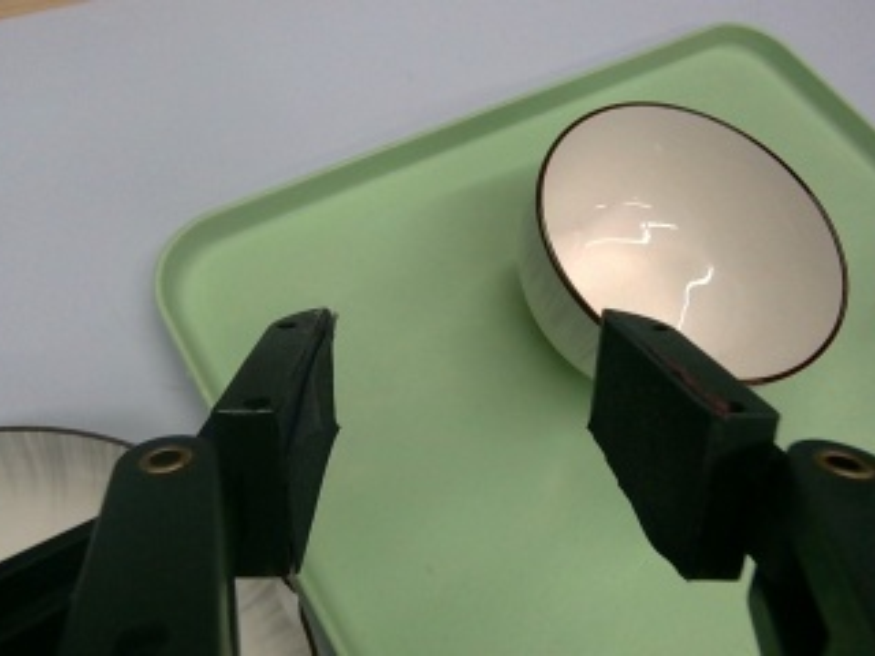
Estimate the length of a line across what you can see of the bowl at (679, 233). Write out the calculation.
Physical span: about 11.5 cm
Edges: (520, 235), (840, 246)
Apparent span = sqrt((840 - 520)^2 + (246 - 235)^2) = 320 px
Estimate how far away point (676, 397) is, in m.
0.079
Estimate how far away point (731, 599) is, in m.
0.215
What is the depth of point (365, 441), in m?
0.219
